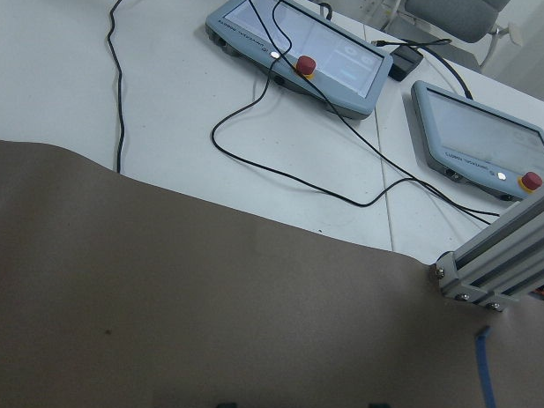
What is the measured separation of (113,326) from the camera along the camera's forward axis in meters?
0.24

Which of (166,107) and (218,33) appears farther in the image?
(218,33)

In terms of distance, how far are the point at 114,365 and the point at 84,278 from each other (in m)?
0.06

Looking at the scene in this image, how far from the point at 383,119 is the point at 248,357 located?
52.5 cm

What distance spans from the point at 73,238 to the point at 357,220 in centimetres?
34.6

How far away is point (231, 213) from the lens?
322 mm

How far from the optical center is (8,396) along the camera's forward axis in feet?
0.67

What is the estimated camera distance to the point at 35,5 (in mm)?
552

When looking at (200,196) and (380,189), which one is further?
(380,189)

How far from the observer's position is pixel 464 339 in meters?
0.33

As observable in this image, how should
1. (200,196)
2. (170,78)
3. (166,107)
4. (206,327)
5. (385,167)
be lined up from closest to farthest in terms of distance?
(206,327)
(200,196)
(166,107)
(170,78)
(385,167)

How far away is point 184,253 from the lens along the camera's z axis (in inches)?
11.33

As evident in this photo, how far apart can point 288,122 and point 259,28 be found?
18.2 centimetres

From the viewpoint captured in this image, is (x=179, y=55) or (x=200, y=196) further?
(x=179, y=55)

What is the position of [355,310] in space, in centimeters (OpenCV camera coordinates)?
(6.3, 8.1, 31.1)

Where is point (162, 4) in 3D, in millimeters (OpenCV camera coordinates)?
(-176, -321, 659)

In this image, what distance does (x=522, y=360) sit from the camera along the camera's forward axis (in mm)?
343

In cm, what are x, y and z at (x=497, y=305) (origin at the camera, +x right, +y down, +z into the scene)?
(19.4, 8.7, 35.0)

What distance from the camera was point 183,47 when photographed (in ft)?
2.00

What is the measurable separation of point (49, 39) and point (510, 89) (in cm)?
93.6

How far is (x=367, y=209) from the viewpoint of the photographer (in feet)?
1.76

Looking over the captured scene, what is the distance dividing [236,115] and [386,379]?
38.7cm

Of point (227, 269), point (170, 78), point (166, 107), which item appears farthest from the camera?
point (170, 78)
